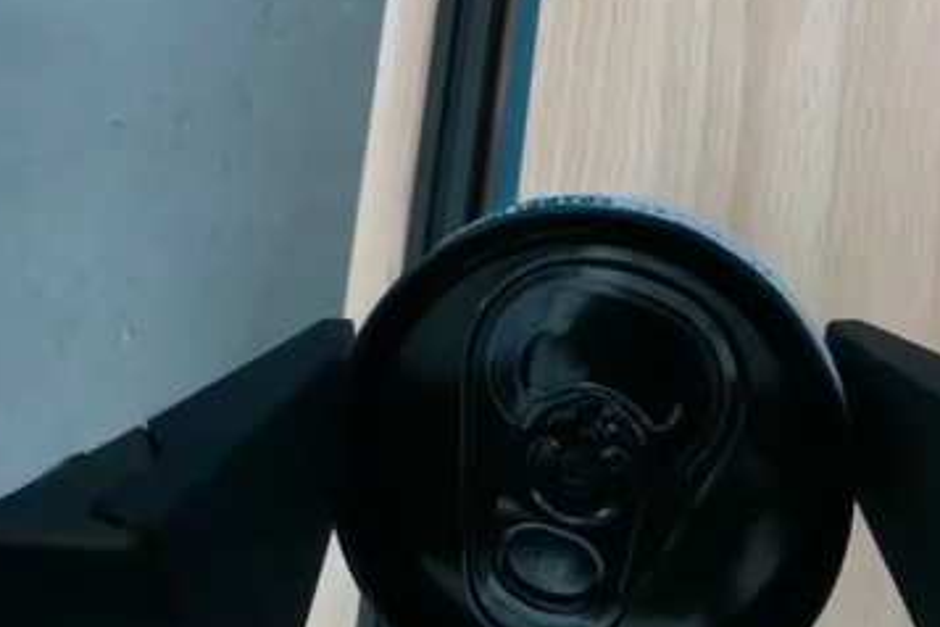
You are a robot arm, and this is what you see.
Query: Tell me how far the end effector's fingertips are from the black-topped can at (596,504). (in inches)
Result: 0.8 inches.
